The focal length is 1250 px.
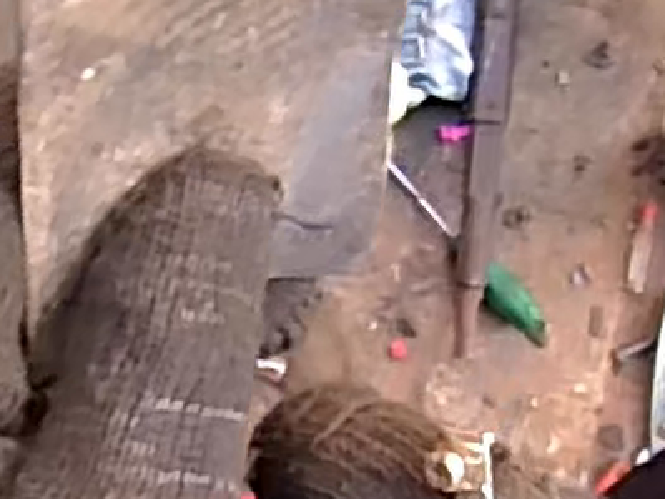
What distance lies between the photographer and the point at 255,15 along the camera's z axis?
166 mm

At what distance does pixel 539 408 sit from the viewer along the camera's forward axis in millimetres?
741

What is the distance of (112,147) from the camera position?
168 millimetres

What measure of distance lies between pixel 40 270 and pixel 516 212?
0.577 metres

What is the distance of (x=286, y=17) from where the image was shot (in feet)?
0.556

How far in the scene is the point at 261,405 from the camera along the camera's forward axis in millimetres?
714

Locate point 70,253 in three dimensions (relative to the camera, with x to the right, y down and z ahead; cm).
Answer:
(-3.6, 0.0, 17.6)

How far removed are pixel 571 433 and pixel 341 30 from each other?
0.601 m

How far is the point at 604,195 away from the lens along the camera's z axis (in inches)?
28.77

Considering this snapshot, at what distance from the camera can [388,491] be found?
190 mm

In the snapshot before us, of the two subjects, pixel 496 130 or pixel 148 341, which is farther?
pixel 496 130

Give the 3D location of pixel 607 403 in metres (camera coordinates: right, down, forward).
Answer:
(0.164, 0.092, 0.742)

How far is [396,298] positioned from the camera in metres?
0.729

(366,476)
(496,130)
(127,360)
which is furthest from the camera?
(496,130)

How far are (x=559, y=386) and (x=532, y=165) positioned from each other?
0.435 feet

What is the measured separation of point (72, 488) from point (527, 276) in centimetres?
59.1

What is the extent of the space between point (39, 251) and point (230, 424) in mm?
34

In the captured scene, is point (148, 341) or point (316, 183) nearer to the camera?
point (148, 341)

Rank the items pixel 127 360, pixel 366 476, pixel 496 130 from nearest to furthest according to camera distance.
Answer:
pixel 127 360 → pixel 366 476 → pixel 496 130

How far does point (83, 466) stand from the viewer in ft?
0.539

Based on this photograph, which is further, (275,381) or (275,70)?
(275,381)

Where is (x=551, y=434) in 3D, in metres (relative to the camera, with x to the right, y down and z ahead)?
(0.130, 0.110, 0.743)
